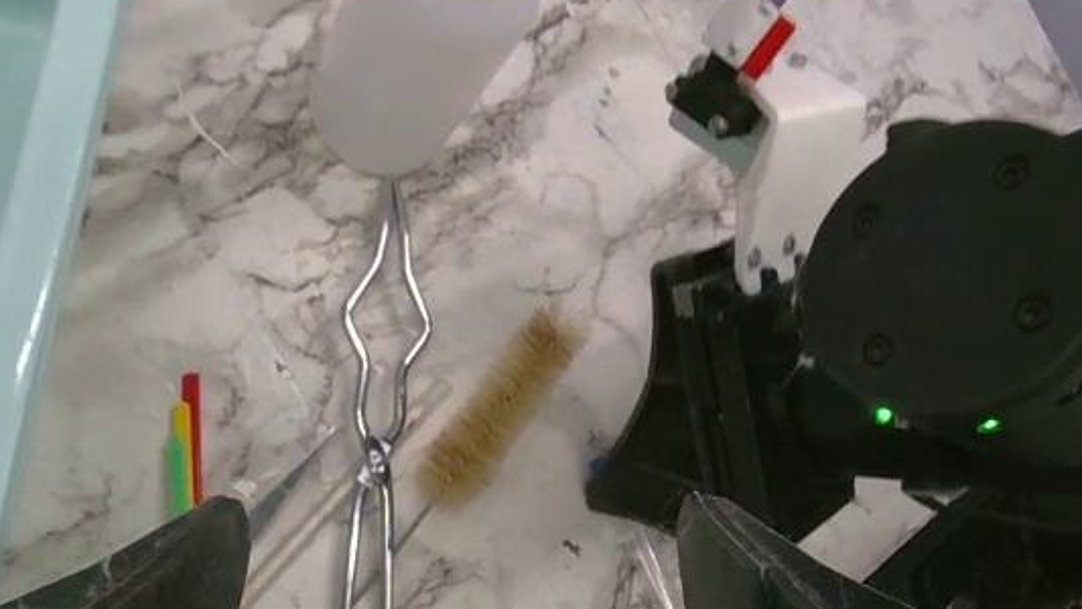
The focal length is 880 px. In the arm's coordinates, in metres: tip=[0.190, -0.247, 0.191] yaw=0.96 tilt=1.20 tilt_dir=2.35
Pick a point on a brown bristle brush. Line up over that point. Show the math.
Brown bristle brush: at (474, 443)
Spot straight below the gripper: (266, 592)
Gap right in the image: about 0.077 m
Gap up in the image: about 0.060 m
Image right, in the arm's axes = (cos(yaw), sin(yaw)) = (cos(0.96), sin(0.96)) = (0.574, 0.819)
Image up, in the arm's axes = (-sin(yaw), cos(yaw)) = (-0.819, 0.574)
Move = gap right * image right + gap up * image up = 0.077 * (0.574, 0.819) + 0.060 * (-0.819, 0.574) = (-0.005, 0.098) m
New position = tip + move = (0.190, -0.247) + (-0.005, 0.098) = (0.185, -0.149) m
Distance to move = sqrt((-0.005)^2 + 0.098^2) = 0.098 m
Lined up before the move (within 0.02 m)? 0.098 >= 0.02, so no
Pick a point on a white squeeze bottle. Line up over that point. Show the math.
White squeeze bottle: at (439, 9)
Spot straight below the gripper: (266, 592)
Gap right in the image: about 0.021 m
Gap up in the image: about 0.169 m
Image right, in the arm's axes = (cos(yaw), sin(yaw)) = (cos(0.96), sin(0.96)) = (0.574, 0.819)
Image up, in the arm's axes = (-sin(yaw), cos(yaw)) = (-0.819, 0.574)
Move = gap right * image right + gap up * image up = 0.021 * (0.574, 0.819) + 0.169 * (-0.819, 0.574) = (-0.126, 0.114) m
New position = tip + move = (0.190, -0.247) + (-0.126, 0.114) = (0.064, -0.133) m
Distance to move = sqrt((-0.126)^2 + 0.114^2) = 0.170 m
Lined up before the move (within 0.02 m)? 0.170 >= 0.02, so no
